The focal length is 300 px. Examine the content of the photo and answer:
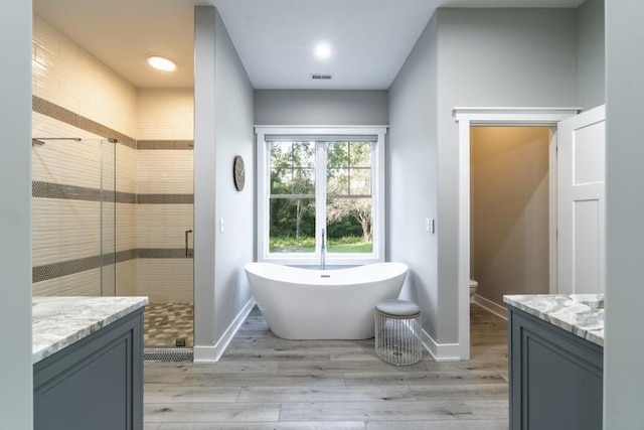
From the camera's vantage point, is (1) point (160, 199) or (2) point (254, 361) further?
(1) point (160, 199)

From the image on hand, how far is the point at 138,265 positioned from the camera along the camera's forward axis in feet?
12.4

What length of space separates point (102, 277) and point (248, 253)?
59.1 inches

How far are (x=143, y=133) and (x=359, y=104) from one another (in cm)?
290

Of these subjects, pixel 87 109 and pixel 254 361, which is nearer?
pixel 254 361

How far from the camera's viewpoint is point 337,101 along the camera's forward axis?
4.02 metres

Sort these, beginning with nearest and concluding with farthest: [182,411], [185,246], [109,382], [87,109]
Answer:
1. [109,382]
2. [182,411]
3. [87,109]
4. [185,246]

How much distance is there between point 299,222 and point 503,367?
280 centimetres

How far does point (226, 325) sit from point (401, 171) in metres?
2.50

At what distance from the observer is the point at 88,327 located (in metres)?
0.95

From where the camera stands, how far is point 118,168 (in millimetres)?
3488

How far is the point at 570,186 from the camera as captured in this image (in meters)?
2.40

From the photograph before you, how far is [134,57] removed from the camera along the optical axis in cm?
321

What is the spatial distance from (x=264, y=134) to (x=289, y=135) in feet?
1.12

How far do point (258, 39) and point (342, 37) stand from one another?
2.70ft

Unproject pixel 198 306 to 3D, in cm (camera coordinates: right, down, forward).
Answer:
(-101, 75, 243)

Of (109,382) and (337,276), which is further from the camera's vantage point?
(337,276)

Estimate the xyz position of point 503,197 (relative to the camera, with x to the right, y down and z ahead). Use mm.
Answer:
(2187, -206, 3564)

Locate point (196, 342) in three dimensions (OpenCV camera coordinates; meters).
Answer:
(-1.04, 1.06, 2.46)

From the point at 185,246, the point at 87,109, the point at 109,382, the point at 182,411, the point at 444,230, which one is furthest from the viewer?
the point at 185,246

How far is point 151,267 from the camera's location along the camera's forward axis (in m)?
3.81

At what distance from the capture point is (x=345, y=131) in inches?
159

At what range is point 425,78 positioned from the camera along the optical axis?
2.71m
